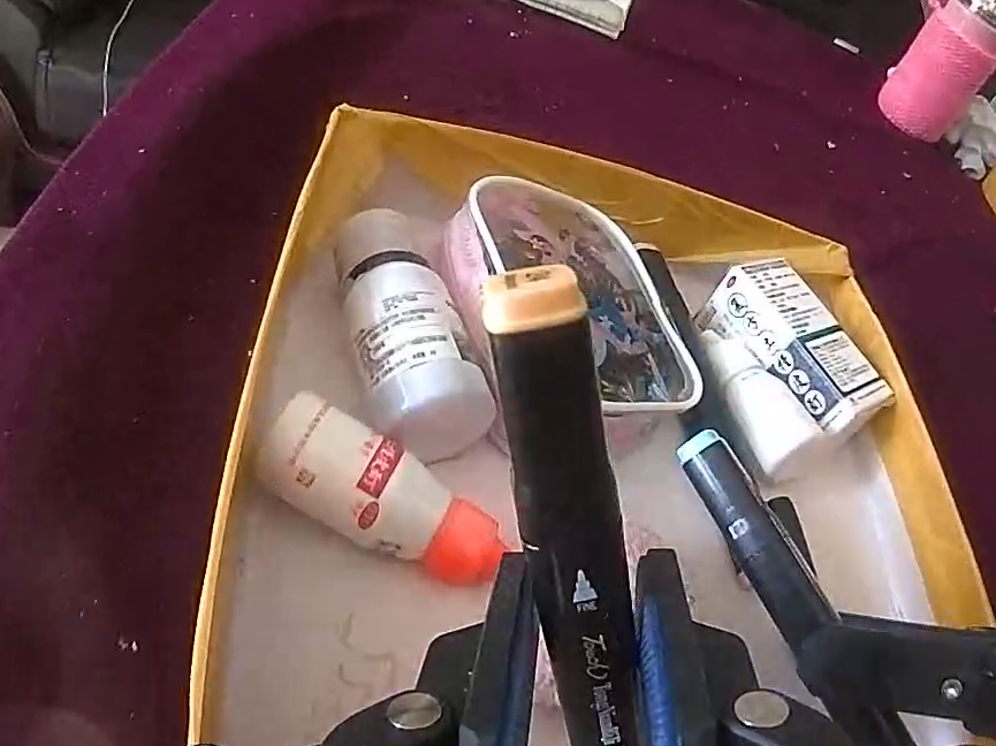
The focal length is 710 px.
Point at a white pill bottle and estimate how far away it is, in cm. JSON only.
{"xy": [425, 385], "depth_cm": 17.9}
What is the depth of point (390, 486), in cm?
16.4
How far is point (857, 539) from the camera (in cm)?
24.1
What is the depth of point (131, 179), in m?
0.20
